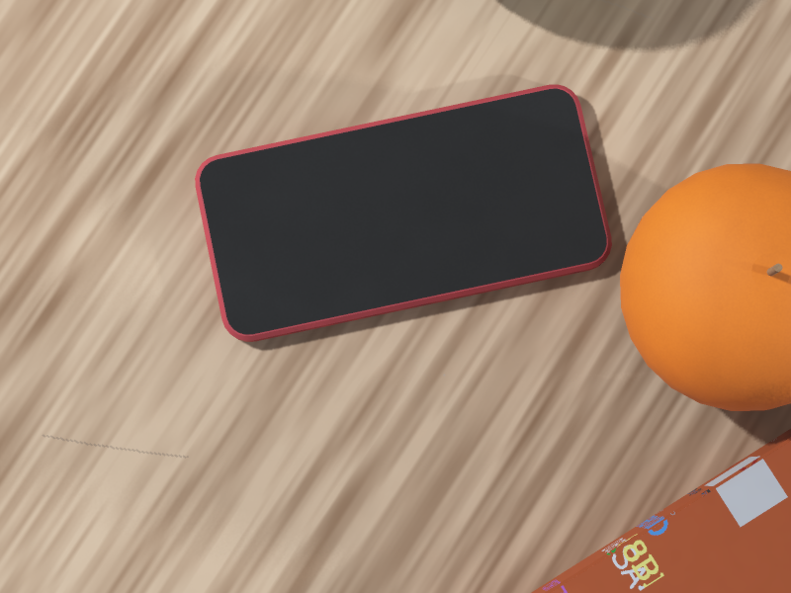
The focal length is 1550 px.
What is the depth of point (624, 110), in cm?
56.6
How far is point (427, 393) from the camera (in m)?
0.555
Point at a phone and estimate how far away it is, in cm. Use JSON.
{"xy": [402, 212], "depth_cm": 55.5}
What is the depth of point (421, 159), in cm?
55.7
